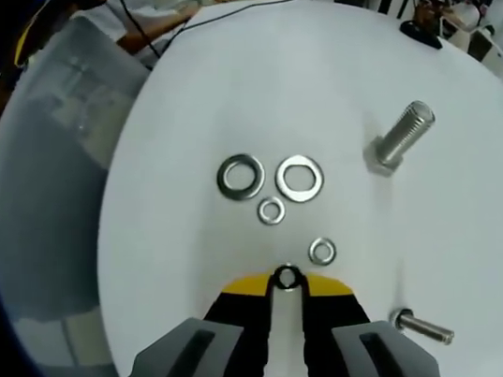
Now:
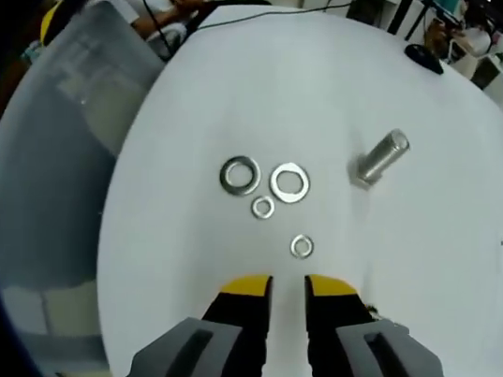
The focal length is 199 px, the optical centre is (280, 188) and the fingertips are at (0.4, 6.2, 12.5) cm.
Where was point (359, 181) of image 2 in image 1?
[378, 167]
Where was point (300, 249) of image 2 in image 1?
[320, 255]
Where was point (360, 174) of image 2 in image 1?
[379, 159]
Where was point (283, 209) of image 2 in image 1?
[295, 210]
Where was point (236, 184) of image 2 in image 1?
[237, 187]
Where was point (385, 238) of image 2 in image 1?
[414, 228]
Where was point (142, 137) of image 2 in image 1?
[132, 145]
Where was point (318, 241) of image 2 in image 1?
[340, 243]
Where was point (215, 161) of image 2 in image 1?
[212, 163]
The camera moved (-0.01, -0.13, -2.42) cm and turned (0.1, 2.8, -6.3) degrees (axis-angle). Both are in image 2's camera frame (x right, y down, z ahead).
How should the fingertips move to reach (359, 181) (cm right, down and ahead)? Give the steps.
In image 1: (378, 167)
Lens distortion: small
With the camera's turn undone = (378, 167) rotated by (-0.1, -2.8, 6.3) degrees = (368, 178)
Disparity in x = 368 - 359 = 9 px, too small to triangulate
Estimated depth ~ 17.4 cm
Right of the camera ~ 7.2 cm
Down from the camera ~ -0.7 cm
From the fingertips = (right, down, depth) - fingertips = (7.2, -0.7, 17.4) - (0.4, 6.2, 12.5) = (6.8, -6.9, 4.9) cm
Between the fingers? no
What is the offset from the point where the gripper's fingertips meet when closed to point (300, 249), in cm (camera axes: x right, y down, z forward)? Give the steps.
In image 1: (320, 255)
Lens distortion: small
With the camera's turn undone = (320, 255) rotated by (-0.1, -2.8, 6.3) degrees = (302, 258)
Disparity in y = 258 - 249 = 9 px, too small to triangulate
Estimated depth ~ 15.2 cm
Right of the camera = (x - centre x) * depth / focal length = (300 - 280) * 15.2 / 199 = 1.5 cm
Down from the camera = (y - centre y) * depth / focal length = (249 - 188) * 15.2 / 199 = 4.7 cm
From the fingertips = (right, down, depth) - fingertips = (1.5, 4.7, 15.2) - (0.4, 6.2, 12.5) = (1.1, -1.5, 2.7) cm
Between the fingers? no
